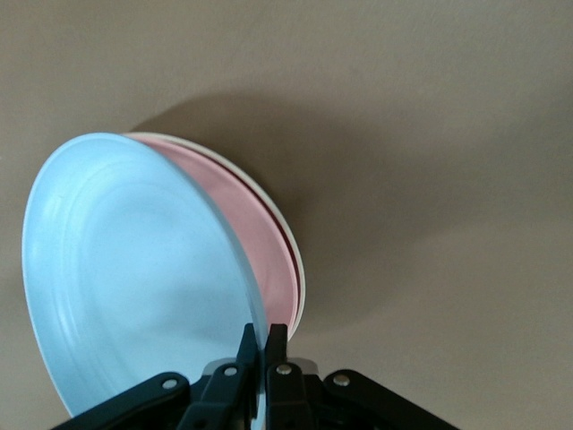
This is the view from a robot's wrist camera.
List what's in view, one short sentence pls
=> A blue plate, a pink plate and an off-white plate sit on a plain beige-grey surface, with black gripper fingers at the bottom.
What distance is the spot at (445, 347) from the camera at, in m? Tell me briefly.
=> Maybe 0.249 m.
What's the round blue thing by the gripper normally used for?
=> Serving food
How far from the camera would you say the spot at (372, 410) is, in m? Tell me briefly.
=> Roughly 0.094 m from the viewpoint.
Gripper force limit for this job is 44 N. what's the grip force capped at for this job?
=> 44 N
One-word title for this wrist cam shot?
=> Plates
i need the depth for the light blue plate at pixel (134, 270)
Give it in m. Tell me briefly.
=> It's about 0.204 m away.
